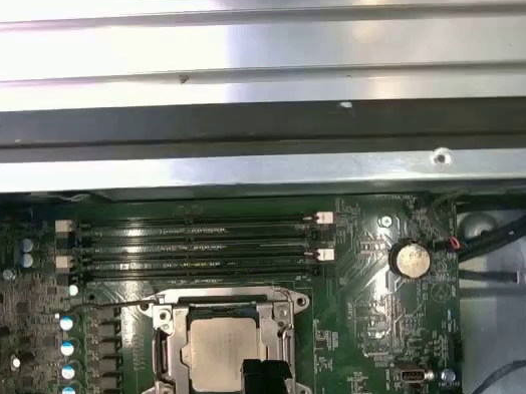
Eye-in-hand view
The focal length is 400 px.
Which appears later when sweeping across the photo from right to left, the cpu or the round coin battery at (412, 260)? Answer in JSON.

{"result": "the cpu"}

To crop away whatever lies beyond the round coin battery at (412, 260), on the side opposite the cpu, which edge of the image would you trim, right or left? Answer in JSON.

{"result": "right"}

